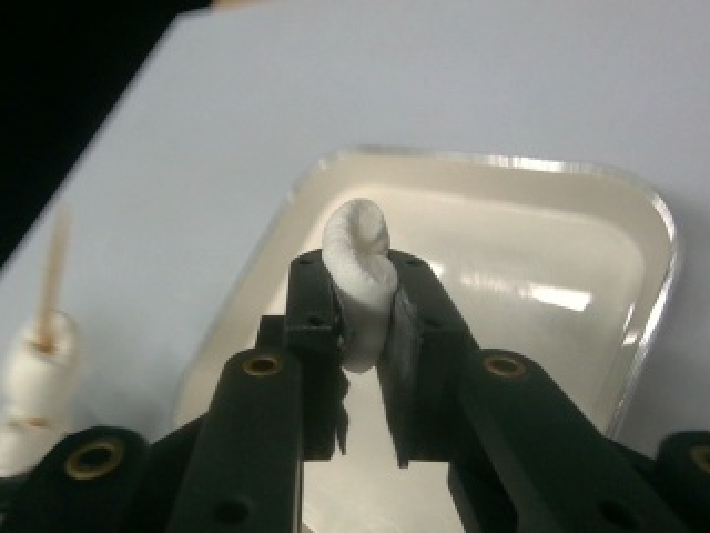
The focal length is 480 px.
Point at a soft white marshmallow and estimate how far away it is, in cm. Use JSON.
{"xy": [356, 238], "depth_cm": 10.1}
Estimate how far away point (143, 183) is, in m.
0.362
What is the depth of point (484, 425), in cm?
6.2
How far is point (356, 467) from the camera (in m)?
0.166
